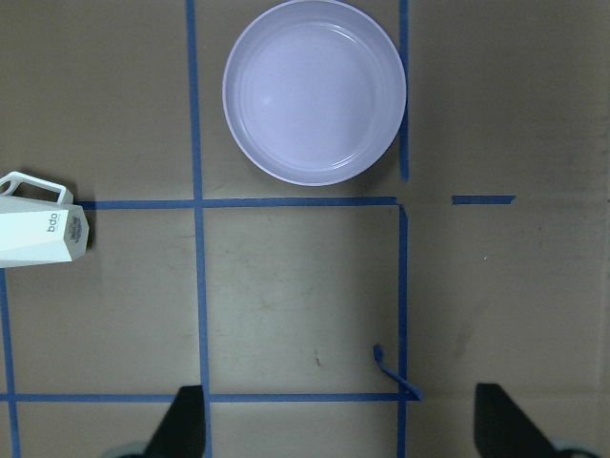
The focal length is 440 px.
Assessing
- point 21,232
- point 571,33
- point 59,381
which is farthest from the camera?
point 59,381

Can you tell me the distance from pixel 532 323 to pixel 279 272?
1.014 ft

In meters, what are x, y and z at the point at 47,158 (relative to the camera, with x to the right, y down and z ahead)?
(-0.306, -0.081, 0.513)

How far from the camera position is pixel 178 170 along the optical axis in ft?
1.684

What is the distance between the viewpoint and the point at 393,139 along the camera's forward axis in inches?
18.90

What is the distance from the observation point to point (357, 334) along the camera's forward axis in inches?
20.93

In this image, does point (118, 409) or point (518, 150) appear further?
point (118, 409)

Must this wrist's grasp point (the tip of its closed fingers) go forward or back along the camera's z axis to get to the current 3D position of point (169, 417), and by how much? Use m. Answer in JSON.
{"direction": "back", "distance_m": 0.037}

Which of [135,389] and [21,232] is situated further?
[135,389]

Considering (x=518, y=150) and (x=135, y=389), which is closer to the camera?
(x=518, y=150)

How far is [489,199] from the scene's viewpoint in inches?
20.22

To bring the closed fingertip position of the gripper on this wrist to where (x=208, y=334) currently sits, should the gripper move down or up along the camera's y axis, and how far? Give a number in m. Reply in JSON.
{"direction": "down", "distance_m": 0.070}

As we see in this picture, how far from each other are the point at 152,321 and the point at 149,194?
0.153 meters

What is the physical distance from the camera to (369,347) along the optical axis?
0.533m

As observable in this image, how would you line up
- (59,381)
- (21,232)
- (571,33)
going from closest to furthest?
(21,232) < (571,33) < (59,381)

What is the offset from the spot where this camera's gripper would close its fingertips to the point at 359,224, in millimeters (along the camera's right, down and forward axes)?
(48, -63, 357)

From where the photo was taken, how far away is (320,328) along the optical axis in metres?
0.531

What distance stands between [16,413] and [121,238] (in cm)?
26.3

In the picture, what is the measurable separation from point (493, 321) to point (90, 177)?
50.6cm

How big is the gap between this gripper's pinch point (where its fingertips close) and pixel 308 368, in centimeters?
39.3

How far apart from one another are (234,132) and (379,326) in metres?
0.283

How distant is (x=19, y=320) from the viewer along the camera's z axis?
0.534 m

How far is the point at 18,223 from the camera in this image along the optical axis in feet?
1.491

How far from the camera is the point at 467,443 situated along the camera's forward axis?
0.545 m

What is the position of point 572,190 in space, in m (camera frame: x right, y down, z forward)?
(0.306, -0.044, 0.512)

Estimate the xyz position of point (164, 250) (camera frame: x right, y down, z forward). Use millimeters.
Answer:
(-172, 26, 523)

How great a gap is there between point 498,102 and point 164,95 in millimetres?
381
